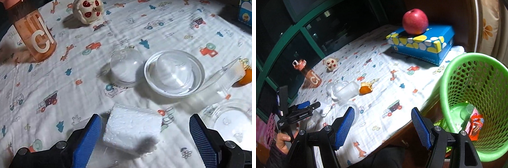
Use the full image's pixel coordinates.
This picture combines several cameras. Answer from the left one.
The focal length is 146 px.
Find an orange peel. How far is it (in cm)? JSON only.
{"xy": [247, 76], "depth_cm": 19.5}
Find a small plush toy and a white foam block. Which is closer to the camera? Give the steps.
Small plush toy: at (87, 8), depth ≈ 31.4 cm
White foam block: at (131, 129), depth ≈ 15.0 cm
Compare the depths: 15.0 < 31.4
Closer to the camera: white foam block
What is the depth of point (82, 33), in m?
0.335
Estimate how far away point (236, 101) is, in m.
0.194
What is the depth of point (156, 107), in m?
0.204
